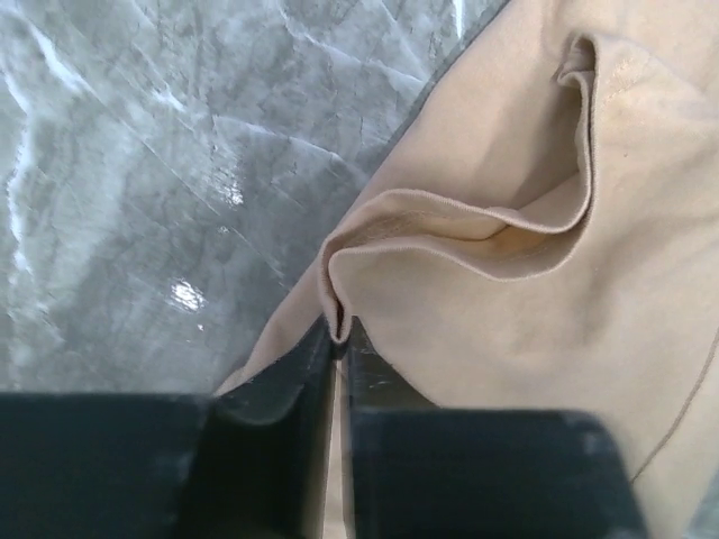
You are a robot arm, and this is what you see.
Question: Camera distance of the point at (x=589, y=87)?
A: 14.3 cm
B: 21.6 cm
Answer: A

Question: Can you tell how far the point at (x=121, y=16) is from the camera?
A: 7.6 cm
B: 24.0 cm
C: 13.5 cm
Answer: C

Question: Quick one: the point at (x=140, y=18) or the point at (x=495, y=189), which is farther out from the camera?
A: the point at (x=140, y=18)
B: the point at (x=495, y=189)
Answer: B

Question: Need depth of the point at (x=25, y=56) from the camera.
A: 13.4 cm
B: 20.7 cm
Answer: A

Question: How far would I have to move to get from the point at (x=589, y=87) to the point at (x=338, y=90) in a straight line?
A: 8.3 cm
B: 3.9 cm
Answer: A

